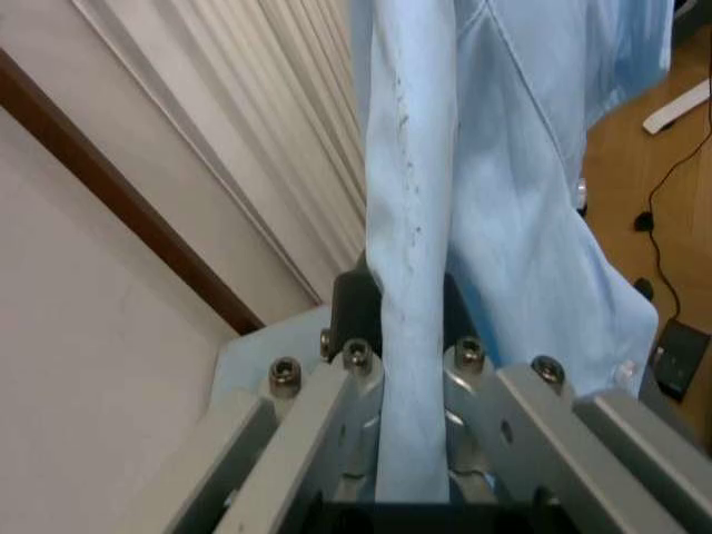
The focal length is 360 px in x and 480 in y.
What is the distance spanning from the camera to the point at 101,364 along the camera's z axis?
54.6cm

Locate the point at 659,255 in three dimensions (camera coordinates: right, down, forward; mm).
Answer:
(953, -30, 1114)

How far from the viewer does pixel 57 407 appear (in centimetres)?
46.8

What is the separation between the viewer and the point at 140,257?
2.282 ft

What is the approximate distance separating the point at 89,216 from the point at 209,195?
0.455 m

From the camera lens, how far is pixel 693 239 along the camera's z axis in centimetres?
108.7

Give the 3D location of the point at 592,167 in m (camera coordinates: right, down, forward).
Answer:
(0.913, -0.288, 1.368)

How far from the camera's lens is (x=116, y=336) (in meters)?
0.584

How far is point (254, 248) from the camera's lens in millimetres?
1199

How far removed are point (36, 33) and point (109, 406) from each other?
0.621 metres

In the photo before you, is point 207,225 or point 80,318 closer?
point 80,318

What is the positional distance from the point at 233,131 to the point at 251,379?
0.627 m

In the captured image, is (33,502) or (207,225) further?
(207,225)

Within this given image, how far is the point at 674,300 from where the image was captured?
1.039 metres

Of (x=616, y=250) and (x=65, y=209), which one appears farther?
(x=616, y=250)

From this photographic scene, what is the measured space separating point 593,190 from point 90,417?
1.550 m

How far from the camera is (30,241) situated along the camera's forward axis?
0.524 metres
